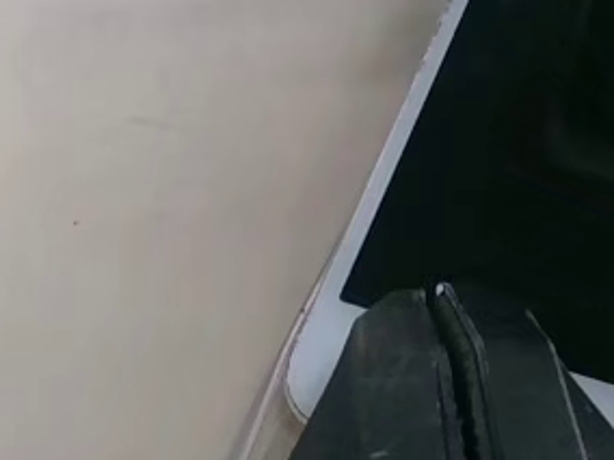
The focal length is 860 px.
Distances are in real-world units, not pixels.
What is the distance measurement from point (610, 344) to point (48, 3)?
126mm

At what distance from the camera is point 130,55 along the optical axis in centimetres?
15.6

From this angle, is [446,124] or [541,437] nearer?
[541,437]

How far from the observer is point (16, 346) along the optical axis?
123mm

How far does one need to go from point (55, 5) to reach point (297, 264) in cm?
8.2

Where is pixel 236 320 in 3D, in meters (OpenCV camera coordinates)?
(-0.010, 0.013, 0.119)

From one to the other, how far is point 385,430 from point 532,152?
5.7cm

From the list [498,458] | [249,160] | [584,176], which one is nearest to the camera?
[498,458]

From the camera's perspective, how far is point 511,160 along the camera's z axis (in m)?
0.11

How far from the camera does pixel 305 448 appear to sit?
0.221 ft

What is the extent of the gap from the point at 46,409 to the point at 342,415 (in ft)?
0.20

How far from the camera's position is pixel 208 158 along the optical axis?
0.14 meters

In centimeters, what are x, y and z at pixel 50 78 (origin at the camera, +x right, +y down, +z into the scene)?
(-4.6, -2.7, 15.6)

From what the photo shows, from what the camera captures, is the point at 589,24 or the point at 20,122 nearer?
the point at 589,24

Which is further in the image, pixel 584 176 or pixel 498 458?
pixel 584 176

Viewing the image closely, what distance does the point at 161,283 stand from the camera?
0.410ft

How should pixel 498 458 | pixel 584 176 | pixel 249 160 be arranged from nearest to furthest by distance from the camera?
pixel 498 458, pixel 584 176, pixel 249 160

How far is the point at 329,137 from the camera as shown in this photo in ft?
0.45

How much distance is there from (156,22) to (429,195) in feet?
0.24

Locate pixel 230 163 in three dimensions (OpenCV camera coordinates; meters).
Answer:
(-0.012, -0.010, 0.136)

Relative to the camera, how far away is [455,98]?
117 millimetres

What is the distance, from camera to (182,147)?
0.14 metres

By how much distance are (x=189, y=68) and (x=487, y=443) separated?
10.4 centimetres
